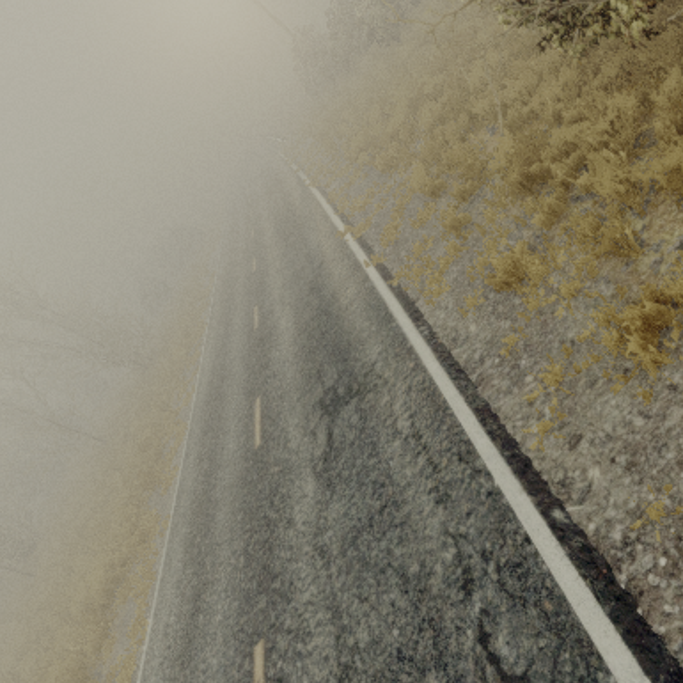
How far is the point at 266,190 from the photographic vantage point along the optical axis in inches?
1287

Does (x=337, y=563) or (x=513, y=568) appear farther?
(x=337, y=563)

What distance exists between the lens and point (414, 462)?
621 cm

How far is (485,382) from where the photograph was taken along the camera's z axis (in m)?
6.10

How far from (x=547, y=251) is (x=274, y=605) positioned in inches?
209

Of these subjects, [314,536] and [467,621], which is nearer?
[467,621]

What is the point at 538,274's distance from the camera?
6.17m

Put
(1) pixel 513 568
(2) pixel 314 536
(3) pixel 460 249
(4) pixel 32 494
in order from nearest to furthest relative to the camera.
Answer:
(1) pixel 513 568 < (2) pixel 314 536 < (3) pixel 460 249 < (4) pixel 32 494

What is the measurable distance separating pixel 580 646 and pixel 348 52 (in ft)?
103

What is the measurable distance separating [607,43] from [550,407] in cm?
599

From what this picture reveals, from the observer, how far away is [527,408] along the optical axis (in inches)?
209

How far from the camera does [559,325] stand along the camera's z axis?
219 inches

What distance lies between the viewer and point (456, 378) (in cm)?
648

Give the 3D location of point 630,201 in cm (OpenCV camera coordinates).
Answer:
(287, -139, 523)

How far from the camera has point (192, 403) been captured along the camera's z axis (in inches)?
728

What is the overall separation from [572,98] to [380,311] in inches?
172

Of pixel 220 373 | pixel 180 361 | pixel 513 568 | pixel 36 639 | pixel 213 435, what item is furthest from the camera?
pixel 180 361

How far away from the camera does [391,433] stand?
6.94m

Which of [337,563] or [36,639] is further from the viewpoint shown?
[36,639]

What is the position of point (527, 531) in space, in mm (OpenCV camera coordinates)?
(1491, 1504, 4409)

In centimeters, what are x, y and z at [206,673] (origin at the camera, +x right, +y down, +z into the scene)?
(-164, 420, 776)

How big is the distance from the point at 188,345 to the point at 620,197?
22700mm
